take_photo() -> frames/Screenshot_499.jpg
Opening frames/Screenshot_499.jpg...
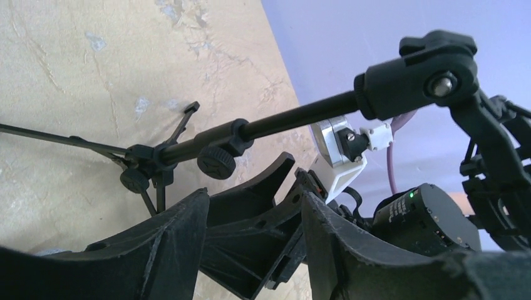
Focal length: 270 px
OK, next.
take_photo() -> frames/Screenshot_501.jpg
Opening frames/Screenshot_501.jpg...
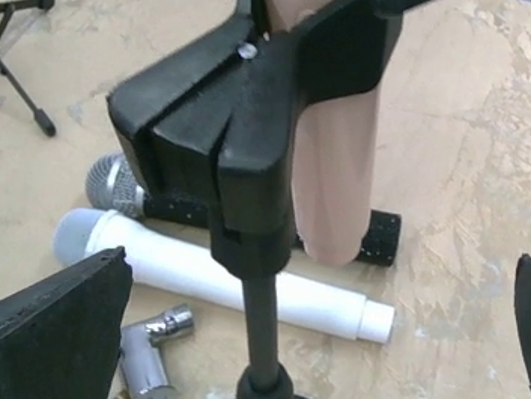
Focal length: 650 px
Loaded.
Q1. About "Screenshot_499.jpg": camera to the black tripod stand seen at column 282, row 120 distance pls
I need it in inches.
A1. 6.0

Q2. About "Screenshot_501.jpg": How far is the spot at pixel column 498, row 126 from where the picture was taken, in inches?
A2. 22.3

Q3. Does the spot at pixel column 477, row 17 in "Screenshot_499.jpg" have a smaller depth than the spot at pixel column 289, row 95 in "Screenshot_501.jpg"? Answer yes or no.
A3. No

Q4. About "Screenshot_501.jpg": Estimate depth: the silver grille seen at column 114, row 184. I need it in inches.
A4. 18.8

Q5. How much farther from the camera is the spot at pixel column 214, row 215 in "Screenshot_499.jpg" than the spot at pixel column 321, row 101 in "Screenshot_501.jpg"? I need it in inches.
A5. 2.9

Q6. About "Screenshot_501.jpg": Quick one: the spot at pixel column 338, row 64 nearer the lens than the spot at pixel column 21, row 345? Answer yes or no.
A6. No

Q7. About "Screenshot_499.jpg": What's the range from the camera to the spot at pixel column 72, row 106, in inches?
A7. 9.1

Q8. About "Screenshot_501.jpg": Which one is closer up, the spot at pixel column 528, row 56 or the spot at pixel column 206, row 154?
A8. spot at pixel column 206, row 154

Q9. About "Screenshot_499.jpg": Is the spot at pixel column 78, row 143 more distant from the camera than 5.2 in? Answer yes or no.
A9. Yes

